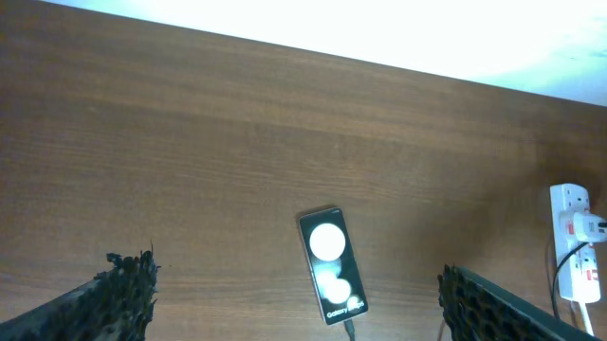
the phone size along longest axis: 16cm
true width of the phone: 7cm
